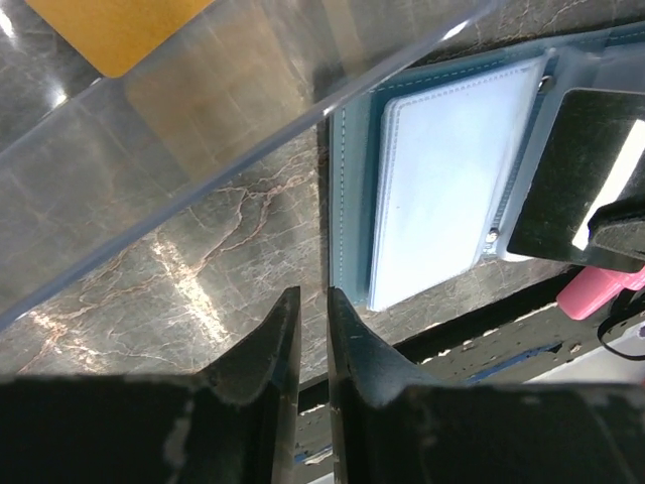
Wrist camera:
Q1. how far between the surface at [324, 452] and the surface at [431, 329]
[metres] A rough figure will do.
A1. 0.12

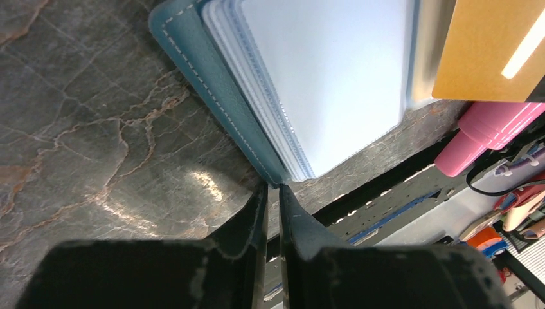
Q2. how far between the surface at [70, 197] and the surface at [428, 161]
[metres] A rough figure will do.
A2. 0.24

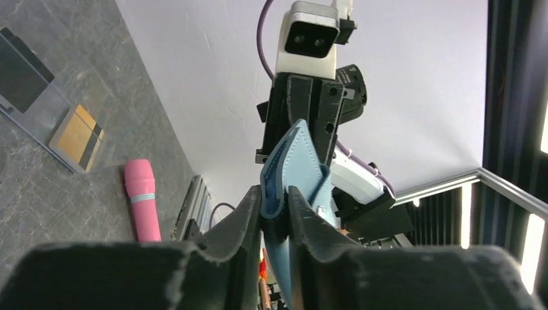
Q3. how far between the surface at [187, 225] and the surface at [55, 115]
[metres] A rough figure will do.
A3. 0.38

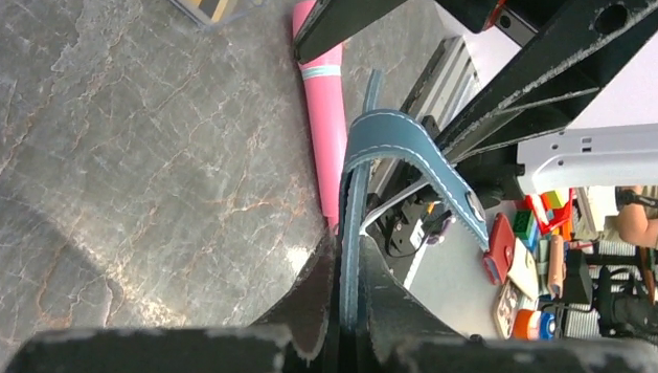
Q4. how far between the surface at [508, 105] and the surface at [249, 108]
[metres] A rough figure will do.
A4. 0.28

